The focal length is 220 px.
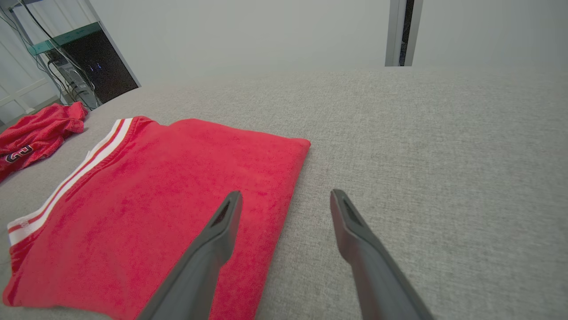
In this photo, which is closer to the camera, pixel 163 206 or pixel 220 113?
pixel 163 206

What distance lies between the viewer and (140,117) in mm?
246

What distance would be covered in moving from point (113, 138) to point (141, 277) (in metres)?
0.164

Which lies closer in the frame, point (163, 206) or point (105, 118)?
point (163, 206)

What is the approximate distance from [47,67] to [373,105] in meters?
1.785

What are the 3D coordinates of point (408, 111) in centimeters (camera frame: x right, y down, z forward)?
(11.8, -6.1, 20.6)

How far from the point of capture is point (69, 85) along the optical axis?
1.289 m

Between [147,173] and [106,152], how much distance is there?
0.267ft

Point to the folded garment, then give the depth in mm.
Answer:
(155,208), 147 mm

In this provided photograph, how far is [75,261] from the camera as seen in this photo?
5.57 inches

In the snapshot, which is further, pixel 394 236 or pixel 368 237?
pixel 394 236

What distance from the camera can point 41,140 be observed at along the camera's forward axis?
0.326 meters

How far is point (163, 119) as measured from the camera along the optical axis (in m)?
0.310

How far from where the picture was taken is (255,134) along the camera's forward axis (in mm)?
177

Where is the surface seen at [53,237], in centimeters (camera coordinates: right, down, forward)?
(-17.3, 4.6, 15.8)

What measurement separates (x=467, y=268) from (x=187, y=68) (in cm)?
91.1

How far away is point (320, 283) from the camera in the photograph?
0.393 feet

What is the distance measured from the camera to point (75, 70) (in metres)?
1.240
